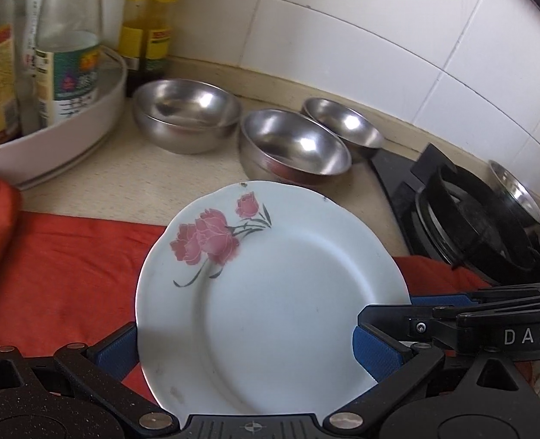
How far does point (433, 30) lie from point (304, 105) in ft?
0.920

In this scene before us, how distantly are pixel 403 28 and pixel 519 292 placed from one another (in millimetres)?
440

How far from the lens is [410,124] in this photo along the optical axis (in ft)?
1.802

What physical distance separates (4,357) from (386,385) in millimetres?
113

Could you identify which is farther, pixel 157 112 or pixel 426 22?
pixel 426 22

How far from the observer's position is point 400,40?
0.435 m

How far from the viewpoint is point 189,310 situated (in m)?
0.146

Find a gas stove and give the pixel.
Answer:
(482, 227)

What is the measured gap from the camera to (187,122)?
33.6 cm

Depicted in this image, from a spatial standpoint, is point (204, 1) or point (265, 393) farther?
point (204, 1)

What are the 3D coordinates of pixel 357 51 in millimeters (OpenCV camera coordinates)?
(139, -267, 450)

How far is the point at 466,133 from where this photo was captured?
0.562 metres

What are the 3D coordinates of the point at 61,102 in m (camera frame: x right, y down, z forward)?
(-0.176, -0.106, 0.226)

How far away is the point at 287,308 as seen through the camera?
0.562ft

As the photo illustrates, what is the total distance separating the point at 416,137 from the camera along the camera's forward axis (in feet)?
1.819

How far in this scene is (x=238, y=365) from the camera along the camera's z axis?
0.146 meters

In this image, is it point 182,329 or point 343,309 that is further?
point 343,309

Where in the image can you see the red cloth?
[51, 270]

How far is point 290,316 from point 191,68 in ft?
1.335
